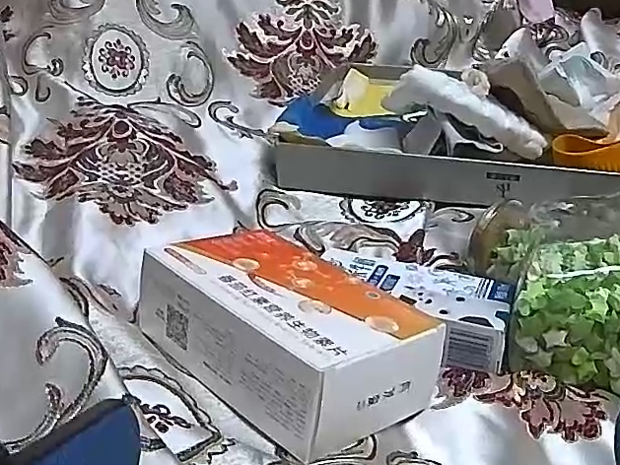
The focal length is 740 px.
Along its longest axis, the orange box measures 0.141 meters.
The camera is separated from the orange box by 0.270 meters.
